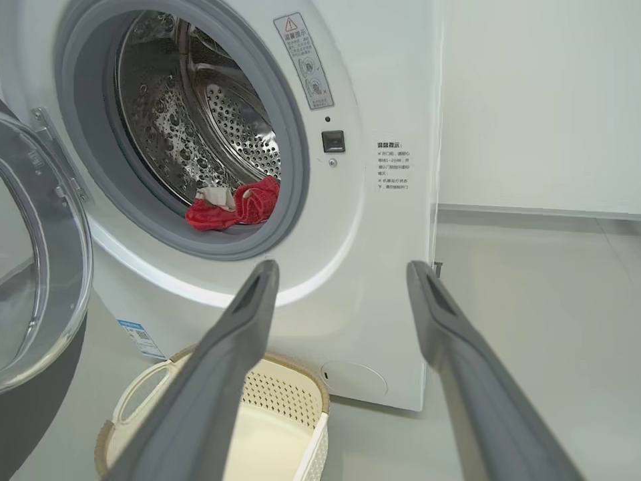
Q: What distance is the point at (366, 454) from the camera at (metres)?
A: 0.484 m
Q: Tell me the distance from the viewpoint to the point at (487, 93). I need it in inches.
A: 30.5 in
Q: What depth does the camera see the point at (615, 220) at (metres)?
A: 0.924 m
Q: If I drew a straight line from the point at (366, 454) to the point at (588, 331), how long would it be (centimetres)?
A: 50.7 cm
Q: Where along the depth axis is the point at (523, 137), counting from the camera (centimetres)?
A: 79.7 cm
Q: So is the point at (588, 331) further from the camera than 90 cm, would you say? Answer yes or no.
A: no
